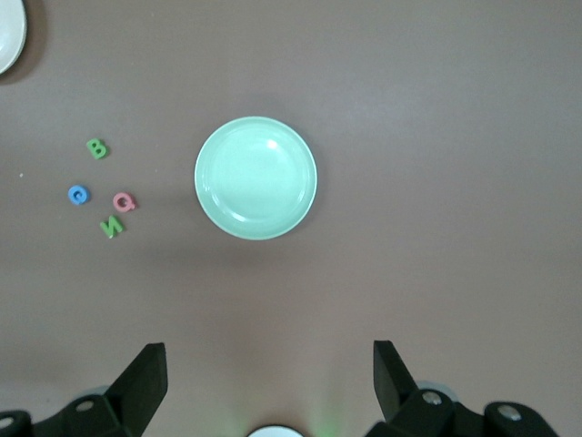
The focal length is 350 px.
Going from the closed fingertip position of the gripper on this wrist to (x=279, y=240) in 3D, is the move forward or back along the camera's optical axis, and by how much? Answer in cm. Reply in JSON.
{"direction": "forward", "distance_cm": 45.1}

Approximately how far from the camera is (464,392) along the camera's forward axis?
0.666 m

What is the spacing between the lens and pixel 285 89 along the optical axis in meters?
0.564

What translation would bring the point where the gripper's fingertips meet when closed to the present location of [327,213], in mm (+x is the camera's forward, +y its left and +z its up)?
(438, -70, 71)

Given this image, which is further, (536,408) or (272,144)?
(536,408)

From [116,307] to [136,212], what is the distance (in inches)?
7.39

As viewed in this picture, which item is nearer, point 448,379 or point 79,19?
point 79,19

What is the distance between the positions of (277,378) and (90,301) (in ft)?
1.245

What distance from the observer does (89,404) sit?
0.339 ft

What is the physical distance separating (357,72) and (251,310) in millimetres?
447

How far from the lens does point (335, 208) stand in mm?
600

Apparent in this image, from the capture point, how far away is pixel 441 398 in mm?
102

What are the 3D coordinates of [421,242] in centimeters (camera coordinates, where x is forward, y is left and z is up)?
(60.8, -22.2, -3.9)

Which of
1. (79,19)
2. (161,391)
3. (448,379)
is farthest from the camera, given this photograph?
(448,379)

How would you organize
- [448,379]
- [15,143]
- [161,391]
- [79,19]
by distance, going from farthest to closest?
[448,379] > [15,143] > [79,19] > [161,391]

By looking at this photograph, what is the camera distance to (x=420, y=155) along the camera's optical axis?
57.8 cm

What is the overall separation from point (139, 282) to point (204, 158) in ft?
0.859

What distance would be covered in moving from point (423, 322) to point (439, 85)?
16.12 inches

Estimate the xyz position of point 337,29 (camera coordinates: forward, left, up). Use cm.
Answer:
(54.4, -7.0, 29.6)

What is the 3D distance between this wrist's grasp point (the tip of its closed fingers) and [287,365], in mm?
545

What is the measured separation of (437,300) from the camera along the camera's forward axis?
0.628m

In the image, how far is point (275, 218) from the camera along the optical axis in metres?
0.600

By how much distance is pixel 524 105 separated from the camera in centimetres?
55.8

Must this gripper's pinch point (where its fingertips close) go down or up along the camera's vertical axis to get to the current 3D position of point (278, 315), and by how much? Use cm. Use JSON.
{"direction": "down", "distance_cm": 11.5}

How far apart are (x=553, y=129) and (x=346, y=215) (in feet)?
1.178

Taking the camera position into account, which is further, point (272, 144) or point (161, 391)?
point (272, 144)

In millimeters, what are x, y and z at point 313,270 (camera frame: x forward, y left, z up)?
(624, -36, -90)
